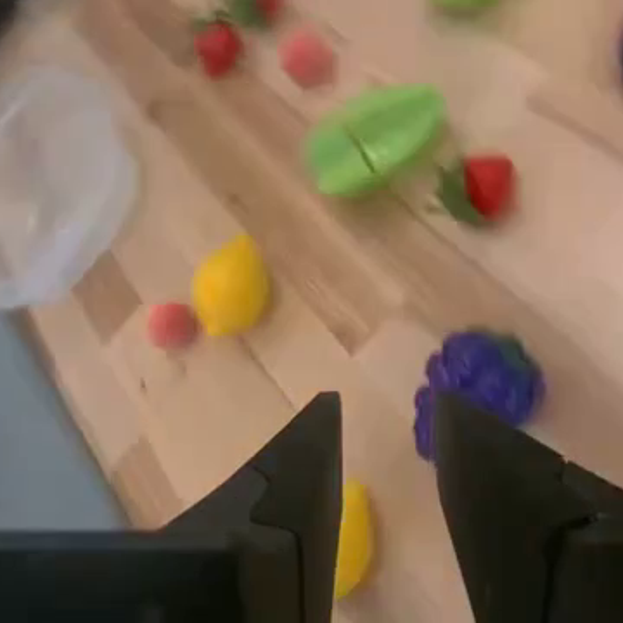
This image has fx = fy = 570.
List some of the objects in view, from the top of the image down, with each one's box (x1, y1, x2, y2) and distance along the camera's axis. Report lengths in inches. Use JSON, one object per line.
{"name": "red toy strawberry", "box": [196, 16, 244, 78], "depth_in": 14.9}
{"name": "small pink ball", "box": [279, 28, 336, 88], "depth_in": 13.4}
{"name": "green toy fruit", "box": [305, 85, 445, 197], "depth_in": 11.3}
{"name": "red toy strawberry", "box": [438, 154, 516, 225], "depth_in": 10.1}
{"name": "yellow toy lemon", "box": [192, 234, 270, 336], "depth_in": 12.1}
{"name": "small pink ball", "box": [147, 303, 199, 350], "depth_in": 13.5}
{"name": "purple toy eggplant", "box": [414, 331, 543, 460], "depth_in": 8.7}

